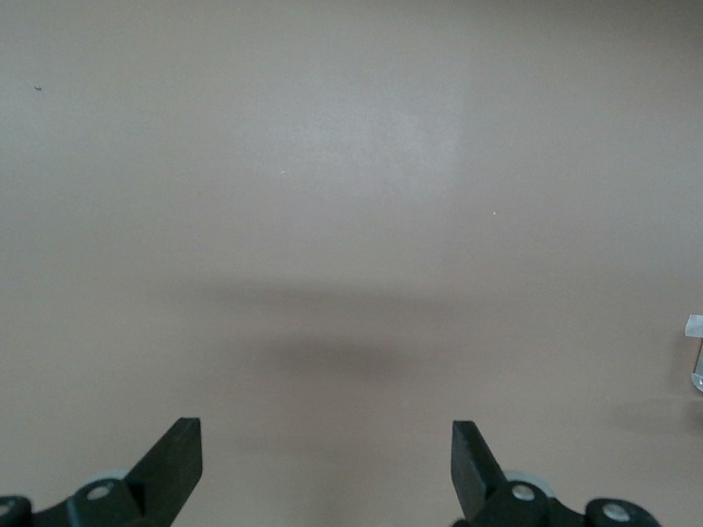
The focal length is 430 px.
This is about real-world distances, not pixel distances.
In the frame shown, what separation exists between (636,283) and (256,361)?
0.521 m

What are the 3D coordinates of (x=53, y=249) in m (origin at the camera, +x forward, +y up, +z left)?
(0.548, 0.024, 0.392)

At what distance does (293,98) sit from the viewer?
524 mm

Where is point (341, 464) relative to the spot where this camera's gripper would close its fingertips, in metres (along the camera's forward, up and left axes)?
(0.434, -0.216, 0.009)

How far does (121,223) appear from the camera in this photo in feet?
1.785

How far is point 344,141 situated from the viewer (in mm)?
533

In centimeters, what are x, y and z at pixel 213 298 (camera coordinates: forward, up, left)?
(56.0, -3.9, 18.6)

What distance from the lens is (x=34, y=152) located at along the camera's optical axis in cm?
52.9

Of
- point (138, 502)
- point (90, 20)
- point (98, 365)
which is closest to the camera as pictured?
point (138, 502)

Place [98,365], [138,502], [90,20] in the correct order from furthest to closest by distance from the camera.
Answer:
[98,365], [90,20], [138,502]

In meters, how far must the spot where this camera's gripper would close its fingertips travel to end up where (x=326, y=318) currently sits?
0.403

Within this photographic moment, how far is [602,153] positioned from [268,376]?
1.722ft

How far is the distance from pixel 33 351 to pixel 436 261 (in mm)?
553

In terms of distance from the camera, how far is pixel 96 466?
0.594m

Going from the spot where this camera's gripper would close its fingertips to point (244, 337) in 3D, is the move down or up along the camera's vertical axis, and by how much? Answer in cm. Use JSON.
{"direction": "down", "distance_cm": 3.1}

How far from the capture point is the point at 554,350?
22.75 inches

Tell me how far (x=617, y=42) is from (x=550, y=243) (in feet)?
0.843

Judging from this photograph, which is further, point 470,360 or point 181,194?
point 470,360

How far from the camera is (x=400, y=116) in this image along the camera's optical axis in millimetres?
529

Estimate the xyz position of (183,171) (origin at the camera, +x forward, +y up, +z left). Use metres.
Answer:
(0.536, 0.122, 0.216)

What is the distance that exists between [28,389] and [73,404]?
0.063 m

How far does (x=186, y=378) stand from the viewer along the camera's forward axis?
1.891 feet

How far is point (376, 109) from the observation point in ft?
1.731

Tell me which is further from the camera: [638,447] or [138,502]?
[638,447]

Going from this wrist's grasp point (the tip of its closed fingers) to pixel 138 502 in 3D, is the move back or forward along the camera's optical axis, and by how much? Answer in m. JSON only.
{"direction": "back", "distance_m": 0.052}

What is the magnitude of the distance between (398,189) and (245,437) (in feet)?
1.306
